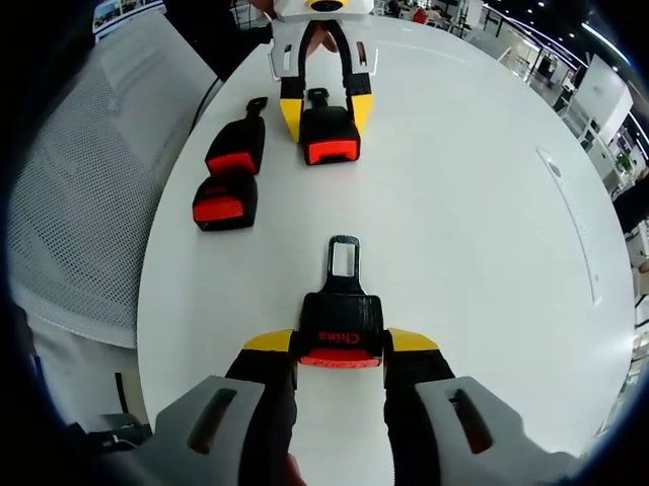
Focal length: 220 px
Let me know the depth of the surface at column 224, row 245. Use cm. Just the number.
15.8
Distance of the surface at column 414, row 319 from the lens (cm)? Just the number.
13.9
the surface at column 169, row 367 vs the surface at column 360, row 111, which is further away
surface at column 360, row 111
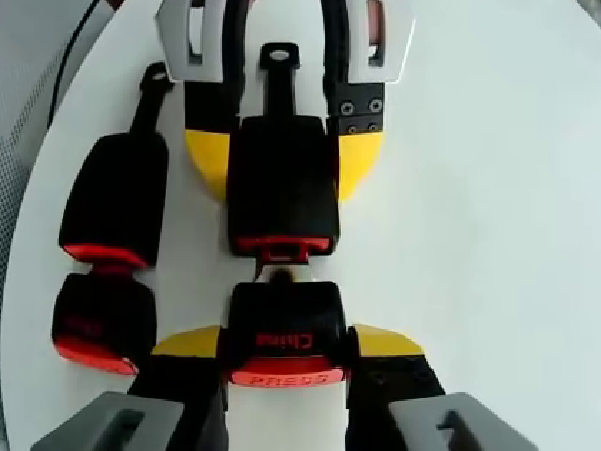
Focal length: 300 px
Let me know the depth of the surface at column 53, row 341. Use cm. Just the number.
9.8
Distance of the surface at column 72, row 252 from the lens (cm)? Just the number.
11.6
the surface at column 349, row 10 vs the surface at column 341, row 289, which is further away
surface at column 341, row 289
